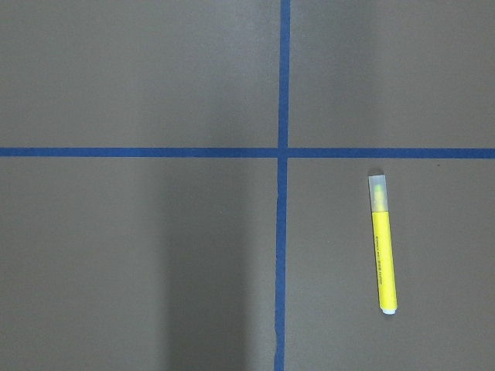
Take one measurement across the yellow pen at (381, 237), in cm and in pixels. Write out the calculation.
True size ≈ 13.3 cm
Endpoints: (376, 176), (389, 313)
Size in the image = sqrt((389 - 376)^2 + (313 - 176)^2) = 138 px
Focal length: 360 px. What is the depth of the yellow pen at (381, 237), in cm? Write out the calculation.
Depth = focal length * true size / size in the image = 360 * 13.3 / 138 = 34.7 cm
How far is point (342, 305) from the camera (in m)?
0.36
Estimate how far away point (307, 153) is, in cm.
36.5
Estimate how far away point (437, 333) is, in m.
0.35
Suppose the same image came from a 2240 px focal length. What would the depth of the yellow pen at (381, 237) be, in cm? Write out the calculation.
Depth = focal length * true size / size in the image = 2240 * 13.3 / 138 = 215.9 cm
